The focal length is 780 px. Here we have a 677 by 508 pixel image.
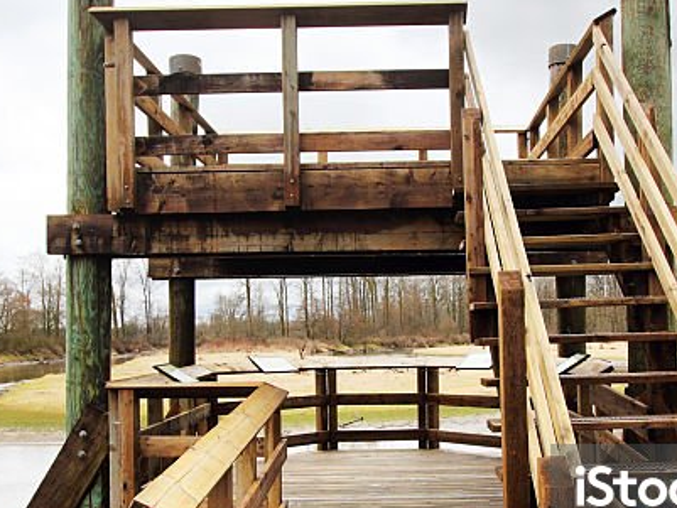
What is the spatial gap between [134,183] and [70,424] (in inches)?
73.1

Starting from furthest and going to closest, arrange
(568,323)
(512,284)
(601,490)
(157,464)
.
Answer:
(568,323) > (157,464) > (512,284) > (601,490)

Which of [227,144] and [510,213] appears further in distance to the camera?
[227,144]

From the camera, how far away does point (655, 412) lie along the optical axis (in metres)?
4.80

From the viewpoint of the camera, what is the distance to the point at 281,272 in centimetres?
762

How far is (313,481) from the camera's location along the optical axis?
23.9ft

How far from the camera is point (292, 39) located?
19.2 feet

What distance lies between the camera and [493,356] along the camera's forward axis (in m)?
5.36

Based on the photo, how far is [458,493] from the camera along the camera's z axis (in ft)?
21.6

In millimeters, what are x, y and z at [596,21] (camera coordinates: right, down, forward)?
(1923, -1705, 5841)

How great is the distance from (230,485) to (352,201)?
8.48 ft

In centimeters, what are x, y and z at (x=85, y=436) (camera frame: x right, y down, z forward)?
(-179, 131, 559)

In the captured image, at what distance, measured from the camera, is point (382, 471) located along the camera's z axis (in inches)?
304

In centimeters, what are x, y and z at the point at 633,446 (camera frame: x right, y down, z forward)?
(200, 131, 509)

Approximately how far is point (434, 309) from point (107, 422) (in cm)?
3104

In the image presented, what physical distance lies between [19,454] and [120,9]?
18.7 metres

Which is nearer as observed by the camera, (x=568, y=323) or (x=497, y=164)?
(x=497, y=164)

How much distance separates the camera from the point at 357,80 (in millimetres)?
5934

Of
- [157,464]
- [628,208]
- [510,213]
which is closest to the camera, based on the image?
[510,213]

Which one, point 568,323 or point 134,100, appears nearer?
point 134,100

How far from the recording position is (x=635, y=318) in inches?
201

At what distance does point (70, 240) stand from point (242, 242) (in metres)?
1.24

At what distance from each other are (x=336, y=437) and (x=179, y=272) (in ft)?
10.4
